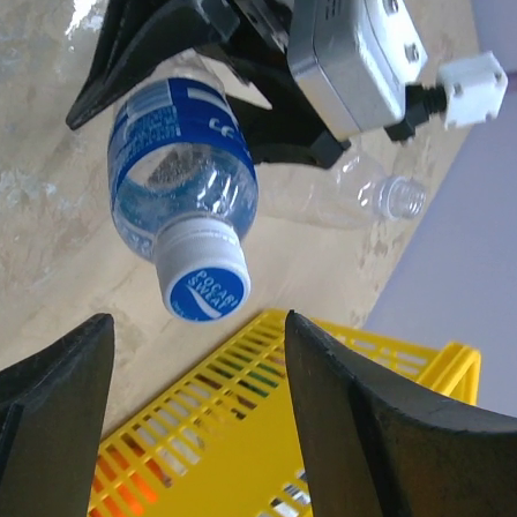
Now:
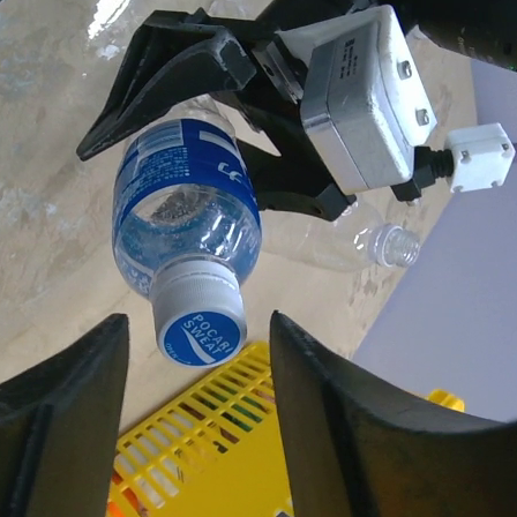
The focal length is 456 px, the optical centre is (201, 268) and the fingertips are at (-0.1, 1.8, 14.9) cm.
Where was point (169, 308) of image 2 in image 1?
[172, 267]
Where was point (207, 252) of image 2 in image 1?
[204, 209]
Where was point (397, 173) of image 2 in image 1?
[389, 113]
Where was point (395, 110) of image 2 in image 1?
[383, 47]
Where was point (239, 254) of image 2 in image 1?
[237, 210]
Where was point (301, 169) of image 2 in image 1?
[293, 119]
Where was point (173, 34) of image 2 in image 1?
out of view
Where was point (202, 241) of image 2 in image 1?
[199, 199]
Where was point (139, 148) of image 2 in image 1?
[127, 112]
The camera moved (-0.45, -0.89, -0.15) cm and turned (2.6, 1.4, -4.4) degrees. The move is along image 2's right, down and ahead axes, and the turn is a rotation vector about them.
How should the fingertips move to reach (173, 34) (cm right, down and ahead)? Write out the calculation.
Match in image 1: out of view, so can't triangulate
Depth by eye ≈ 21.1 cm
Right of the camera ≈ -1.3 cm
Down from the camera ≈ -11.0 cm
Offset = (right, down, depth) − fingertips = (-1.3, -11.0, 21.1) − (-0.1, 1.8, 14.9) = (-1.2, -12.8, 6.2) cm
Between the fingers? no
